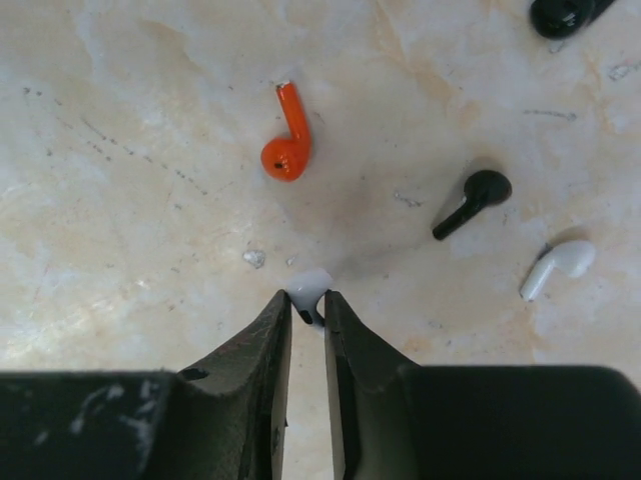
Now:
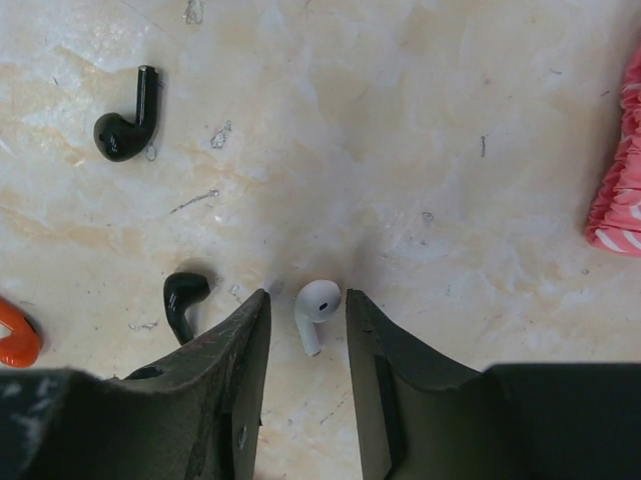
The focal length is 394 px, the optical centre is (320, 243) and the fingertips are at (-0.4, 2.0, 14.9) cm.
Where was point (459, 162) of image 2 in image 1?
out of view
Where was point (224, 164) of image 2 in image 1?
[602, 97]
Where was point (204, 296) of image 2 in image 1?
[499, 202]
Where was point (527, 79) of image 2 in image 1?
out of view
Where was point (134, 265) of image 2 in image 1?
[448, 139]
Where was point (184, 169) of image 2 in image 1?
[569, 79]
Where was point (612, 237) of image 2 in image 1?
out of view
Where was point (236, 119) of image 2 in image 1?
out of view
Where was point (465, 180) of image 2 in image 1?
out of view
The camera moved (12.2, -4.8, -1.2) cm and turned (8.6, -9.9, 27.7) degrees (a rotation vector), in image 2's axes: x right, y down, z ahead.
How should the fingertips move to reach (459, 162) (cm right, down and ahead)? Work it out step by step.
Match in image 1: out of view, so can't triangulate
Depth ~ 13.9 cm
Right of the camera = (x - centre x) * depth / focal length = (459 - 320) * 13.9 / 394 = 4.9 cm
Down from the camera = (y - centre y) * depth / focal length = (162 - 243) * 13.9 / 394 = -2.9 cm
From the fingertips = (right, down, depth) - fingertips = (4.9, -2.9, 13.9) - (-0.4, 2.0, 14.9) = (5.3, -4.9, -1.0) cm
Between the fingers? no
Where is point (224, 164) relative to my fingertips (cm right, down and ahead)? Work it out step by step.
Match in image 1: (602, 97)
Lens distortion: small
Corrected for the turn = (602, 97) rotated by (-8.6, 9.9, -27.7) degrees = (593, 10)
Parallax in x = 593 - 224 = 369 px
Pixels from centre = 593 - 320 = 273 px
Depth = (focal length * move right - pixels from centre * move ahead) / parallax = (394 * 12.2 - 273 * (-1.2)) / 369 = (4806.8 - (-327.6)) / 369 = 5134.4 / 369 = 13.9 cm
Right of the camera = (x - centre x) * depth / focal length = (224 - 320) * 13.9 / 394 = -3.4 cm
Down from the camera = (y - centre y) * depth / focal length = (164 - 243) * 13.9 / 394 = -2.8 cm
From the fingertips = (right, down, depth) - fingertips = (-3.4, -2.8, 13.9) - (-0.4, 2.0, 14.9) = (-3.0, -4.8, -1.0) cm
Between the fingers? no
